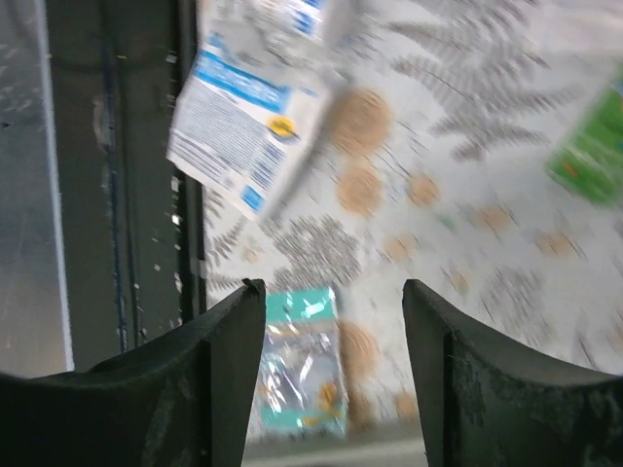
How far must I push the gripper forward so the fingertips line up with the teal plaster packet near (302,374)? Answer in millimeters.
28
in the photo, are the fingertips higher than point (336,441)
yes
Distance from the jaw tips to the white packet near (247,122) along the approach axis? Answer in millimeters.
138
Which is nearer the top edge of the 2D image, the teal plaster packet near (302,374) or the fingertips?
the fingertips
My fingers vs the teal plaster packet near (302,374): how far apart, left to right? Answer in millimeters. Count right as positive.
-21
